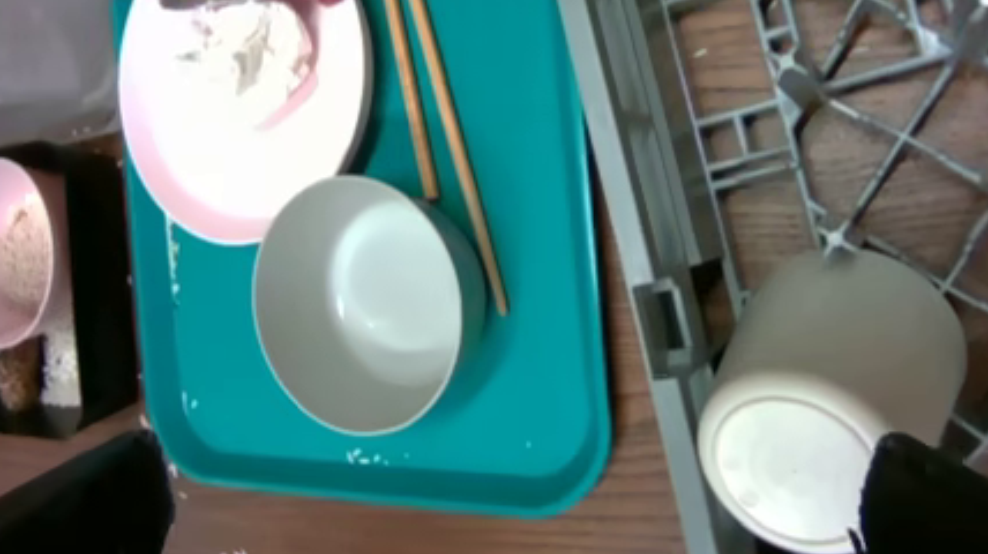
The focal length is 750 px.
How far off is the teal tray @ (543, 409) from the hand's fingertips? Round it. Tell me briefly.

Close to 27 cm.

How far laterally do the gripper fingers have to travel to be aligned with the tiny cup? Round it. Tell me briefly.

Estimate: 8 cm right.

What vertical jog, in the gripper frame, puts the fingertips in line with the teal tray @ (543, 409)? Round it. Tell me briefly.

It's 17 cm down.

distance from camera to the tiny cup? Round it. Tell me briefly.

Maybe 19 cm.

